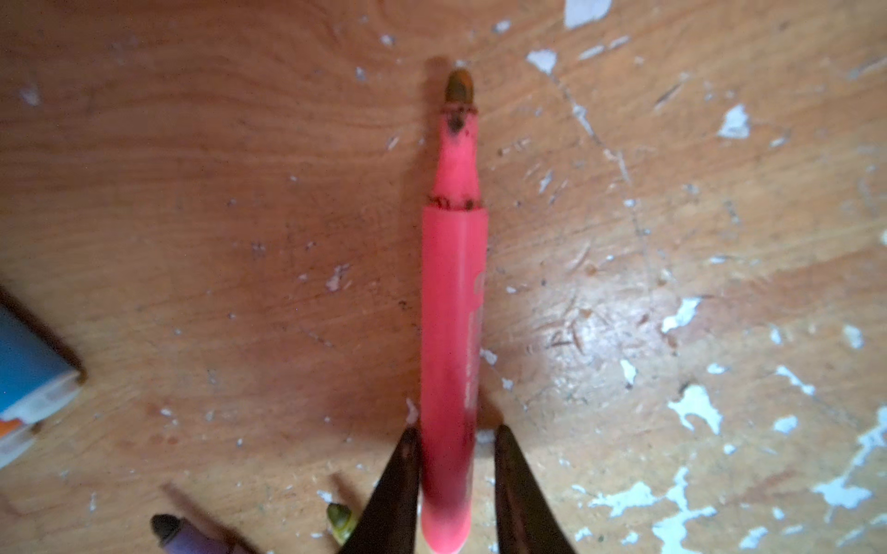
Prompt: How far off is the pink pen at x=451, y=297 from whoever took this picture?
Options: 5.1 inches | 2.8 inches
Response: 2.8 inches

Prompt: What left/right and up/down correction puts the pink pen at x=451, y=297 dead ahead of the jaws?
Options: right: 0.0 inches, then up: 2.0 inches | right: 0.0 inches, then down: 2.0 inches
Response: right: 0.0 inches, then up: 2.0 inches

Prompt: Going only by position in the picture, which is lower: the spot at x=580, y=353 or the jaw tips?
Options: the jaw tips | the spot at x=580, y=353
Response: the jaw tips

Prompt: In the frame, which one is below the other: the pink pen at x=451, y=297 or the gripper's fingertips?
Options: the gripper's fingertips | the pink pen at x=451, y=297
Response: the gripper's fingertips

